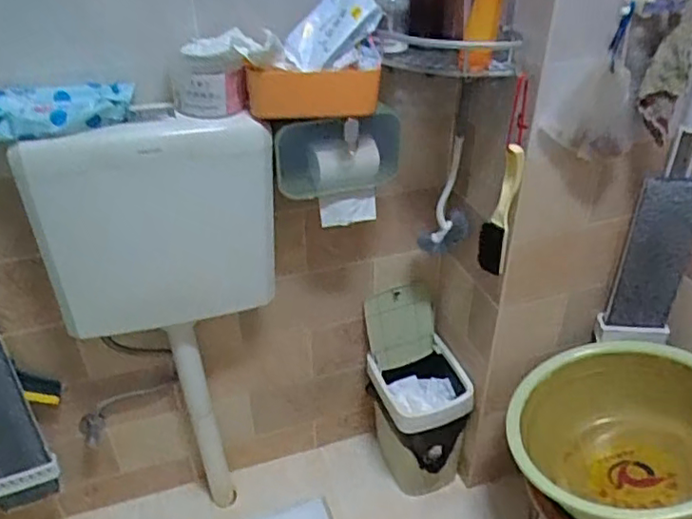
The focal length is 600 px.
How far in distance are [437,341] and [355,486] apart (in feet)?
1.337

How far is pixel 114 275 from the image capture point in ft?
3.158

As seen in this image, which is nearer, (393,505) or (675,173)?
(675,173)

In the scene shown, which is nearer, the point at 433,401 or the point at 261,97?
the point at 261,97

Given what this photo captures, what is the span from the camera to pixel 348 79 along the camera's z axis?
2.926 ft

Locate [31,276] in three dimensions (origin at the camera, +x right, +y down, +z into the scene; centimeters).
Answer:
(-55.3, 2.9, 104.8)

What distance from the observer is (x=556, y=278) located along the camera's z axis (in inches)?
45.88

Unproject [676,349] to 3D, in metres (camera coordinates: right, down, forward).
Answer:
(0.647, 0.176, 1.183)

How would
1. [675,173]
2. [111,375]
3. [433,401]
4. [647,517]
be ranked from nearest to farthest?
1. [647,517]
2. [675,173]
3. [111,375]
4. [433,401]

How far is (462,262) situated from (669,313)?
0.423m

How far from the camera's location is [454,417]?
1.276 m

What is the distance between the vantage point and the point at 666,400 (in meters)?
1.209

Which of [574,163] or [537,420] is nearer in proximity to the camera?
[574,163]

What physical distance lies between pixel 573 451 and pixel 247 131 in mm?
923

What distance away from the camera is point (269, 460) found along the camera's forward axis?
1489 millimetres

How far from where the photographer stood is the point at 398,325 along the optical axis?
1.360 metres

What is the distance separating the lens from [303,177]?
0.983 meters

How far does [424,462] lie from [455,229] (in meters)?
0.550

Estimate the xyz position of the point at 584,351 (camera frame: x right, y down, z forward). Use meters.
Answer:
(0.485, 0.187, 1.228)

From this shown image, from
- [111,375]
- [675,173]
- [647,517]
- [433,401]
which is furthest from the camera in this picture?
[433,401]

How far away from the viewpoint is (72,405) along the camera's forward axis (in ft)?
4.023

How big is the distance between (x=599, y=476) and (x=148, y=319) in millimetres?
890

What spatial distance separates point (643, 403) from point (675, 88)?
2.095 feet
